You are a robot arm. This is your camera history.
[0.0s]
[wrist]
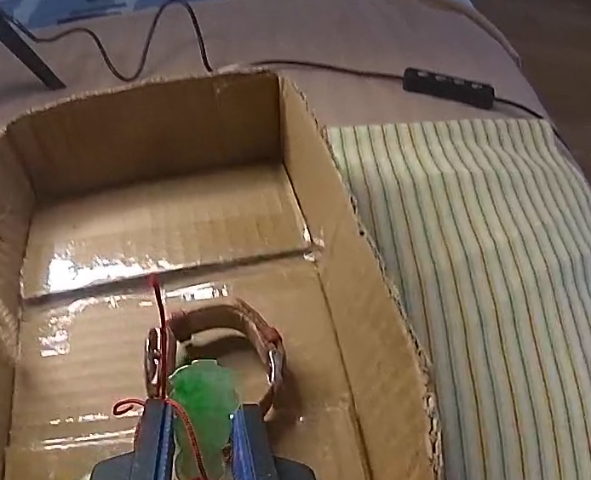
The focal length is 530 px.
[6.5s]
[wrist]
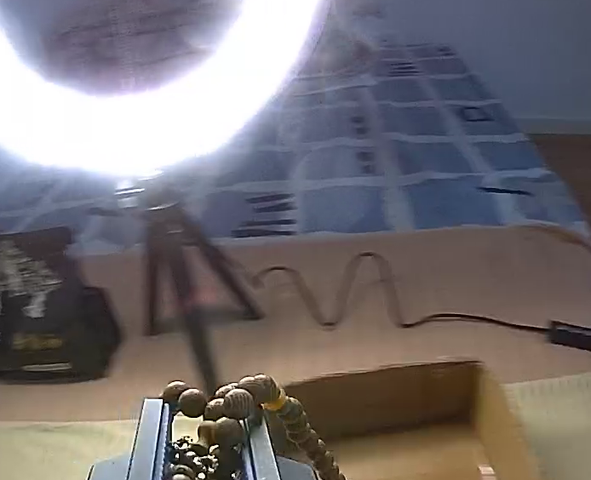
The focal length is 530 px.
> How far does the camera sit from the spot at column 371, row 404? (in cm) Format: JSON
{"answer_cm": 36.8}
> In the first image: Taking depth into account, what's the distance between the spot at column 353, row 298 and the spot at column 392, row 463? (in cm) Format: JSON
{"answer_cm": 6.9}
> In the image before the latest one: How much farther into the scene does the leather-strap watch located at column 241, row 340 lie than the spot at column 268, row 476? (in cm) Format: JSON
{"answer_cm": 14.4}
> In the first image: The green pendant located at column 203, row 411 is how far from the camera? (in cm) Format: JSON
{"answer_cm": 12.8}
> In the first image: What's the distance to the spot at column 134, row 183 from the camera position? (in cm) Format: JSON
{"answer_cm": 30.2}
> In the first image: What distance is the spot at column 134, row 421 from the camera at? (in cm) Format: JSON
{"answer_cm": 20.7}
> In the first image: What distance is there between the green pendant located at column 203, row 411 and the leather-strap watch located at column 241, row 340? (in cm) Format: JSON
{"answer_cm": 10.7}
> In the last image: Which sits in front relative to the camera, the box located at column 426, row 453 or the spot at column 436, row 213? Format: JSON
{"answer": "box located at column 426, row 453"}
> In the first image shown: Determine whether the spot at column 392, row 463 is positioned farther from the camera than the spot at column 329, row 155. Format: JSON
{"answer": false}
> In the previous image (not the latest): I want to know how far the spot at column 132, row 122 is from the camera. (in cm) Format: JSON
{"answer_cm": 28.2}
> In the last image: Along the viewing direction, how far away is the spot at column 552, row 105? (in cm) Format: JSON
{"answer_cm": 160.5}
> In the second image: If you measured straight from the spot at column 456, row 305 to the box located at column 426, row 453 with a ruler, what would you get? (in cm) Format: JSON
{"answer_cm": 18.2}
